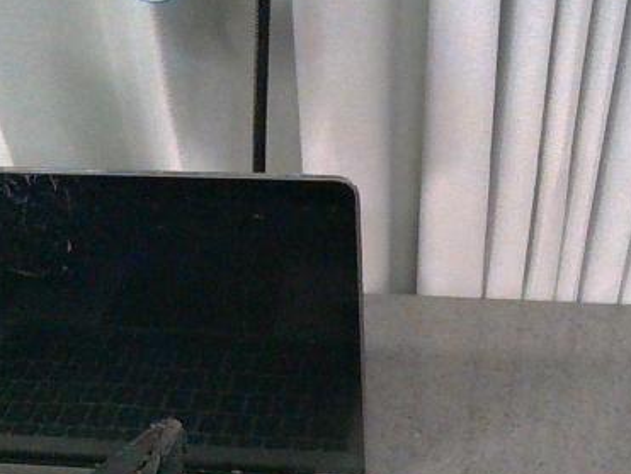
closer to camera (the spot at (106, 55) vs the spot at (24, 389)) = spot at (24, 389)
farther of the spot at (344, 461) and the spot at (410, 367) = spot at (410, 367)
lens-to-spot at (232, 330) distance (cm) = 37
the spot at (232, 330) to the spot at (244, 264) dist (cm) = 5
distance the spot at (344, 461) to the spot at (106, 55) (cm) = 41
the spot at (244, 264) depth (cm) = 34
